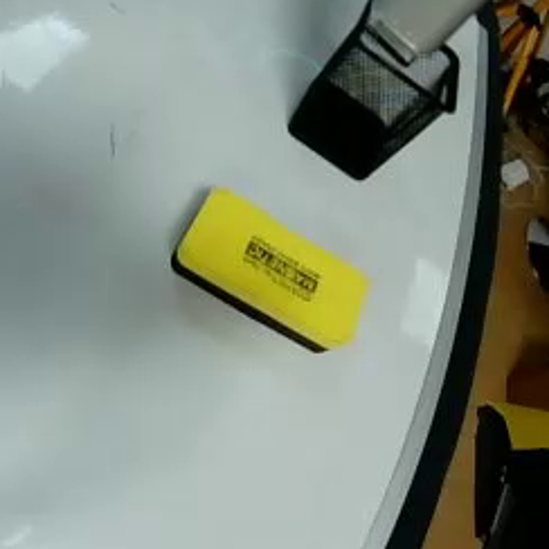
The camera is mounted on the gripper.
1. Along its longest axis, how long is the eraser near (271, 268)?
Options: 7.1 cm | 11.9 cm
11.9 cm
